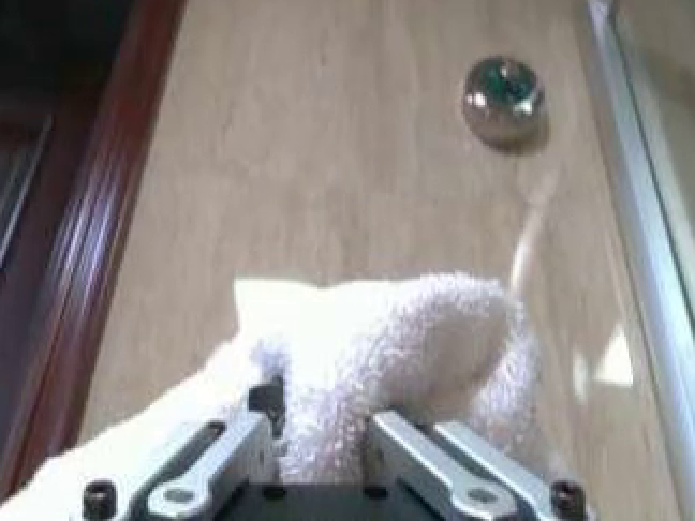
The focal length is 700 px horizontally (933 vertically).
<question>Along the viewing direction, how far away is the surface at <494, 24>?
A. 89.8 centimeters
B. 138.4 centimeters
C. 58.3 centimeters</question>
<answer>A</answer>
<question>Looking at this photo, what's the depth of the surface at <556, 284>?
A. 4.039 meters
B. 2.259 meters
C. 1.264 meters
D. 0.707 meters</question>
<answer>D</answer>
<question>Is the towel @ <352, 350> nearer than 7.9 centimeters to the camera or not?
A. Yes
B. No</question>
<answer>B</answer>
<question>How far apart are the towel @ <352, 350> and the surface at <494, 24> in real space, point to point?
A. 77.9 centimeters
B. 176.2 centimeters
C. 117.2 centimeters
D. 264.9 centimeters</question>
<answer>A</answer>
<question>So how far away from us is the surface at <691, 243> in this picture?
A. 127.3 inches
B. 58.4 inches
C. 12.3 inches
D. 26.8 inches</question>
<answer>D</answer>
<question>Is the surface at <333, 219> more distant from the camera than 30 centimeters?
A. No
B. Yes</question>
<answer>B</answer>
